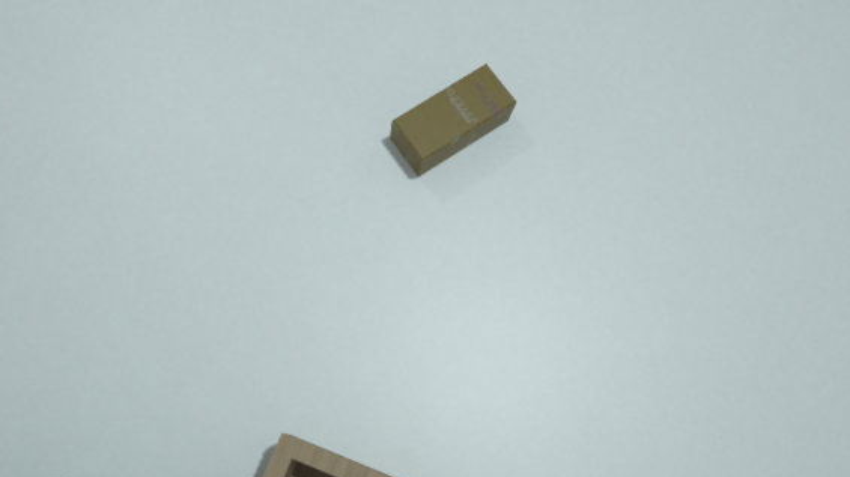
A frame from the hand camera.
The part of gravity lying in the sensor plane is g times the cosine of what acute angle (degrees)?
71

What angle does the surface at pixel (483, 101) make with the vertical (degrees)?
90

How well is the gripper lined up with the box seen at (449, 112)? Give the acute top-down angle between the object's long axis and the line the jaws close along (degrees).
32

